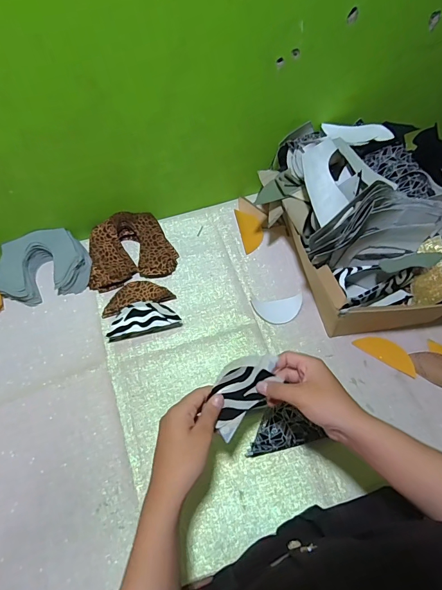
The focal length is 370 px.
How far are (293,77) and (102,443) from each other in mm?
633

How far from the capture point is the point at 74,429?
1.868ft

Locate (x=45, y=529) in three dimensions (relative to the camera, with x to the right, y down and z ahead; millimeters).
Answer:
(-240, 322, 503)

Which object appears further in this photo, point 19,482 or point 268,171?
point 268,171

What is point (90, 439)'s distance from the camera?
56.1cm

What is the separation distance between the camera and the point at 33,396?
591mm

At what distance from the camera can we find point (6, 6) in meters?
0.407

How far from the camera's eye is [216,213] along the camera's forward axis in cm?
75.8

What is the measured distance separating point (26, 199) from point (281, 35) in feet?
1.556

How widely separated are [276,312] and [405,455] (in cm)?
33.0

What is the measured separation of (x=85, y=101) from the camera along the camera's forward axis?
51.2 centimetres

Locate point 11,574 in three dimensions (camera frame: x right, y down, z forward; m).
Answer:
(-0.274, 0.366, 0.478)

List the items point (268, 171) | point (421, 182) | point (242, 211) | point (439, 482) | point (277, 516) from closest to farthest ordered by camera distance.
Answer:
1. point (439, 482)
2. point (277, 516)
3. point (421, 182)
4. point (268, 171)
5. point (242, 211)

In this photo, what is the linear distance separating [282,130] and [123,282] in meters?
0.393

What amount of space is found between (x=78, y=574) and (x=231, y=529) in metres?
0.205

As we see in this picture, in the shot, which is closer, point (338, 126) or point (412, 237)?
point (412, 237)

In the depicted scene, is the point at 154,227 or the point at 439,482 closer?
the point at 439,482

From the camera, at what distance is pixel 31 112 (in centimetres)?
49.5

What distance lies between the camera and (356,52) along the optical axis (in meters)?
0.569

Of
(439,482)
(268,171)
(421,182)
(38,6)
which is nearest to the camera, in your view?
(439,482)

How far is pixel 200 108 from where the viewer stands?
57.0 cm

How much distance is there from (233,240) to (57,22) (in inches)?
16.59

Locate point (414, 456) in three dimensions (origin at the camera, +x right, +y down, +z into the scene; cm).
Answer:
(18.6, 15.6, 35.2)
